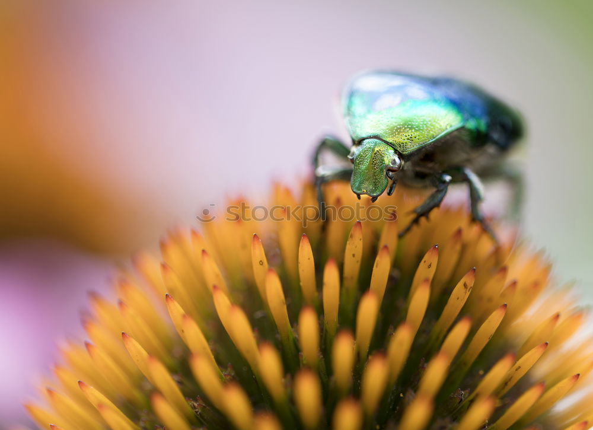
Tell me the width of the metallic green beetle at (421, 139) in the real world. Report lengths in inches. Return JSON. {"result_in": 0.4}
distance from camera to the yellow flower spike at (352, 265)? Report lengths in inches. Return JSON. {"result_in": 2.3}
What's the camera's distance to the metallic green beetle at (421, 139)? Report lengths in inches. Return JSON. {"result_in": 2.2}
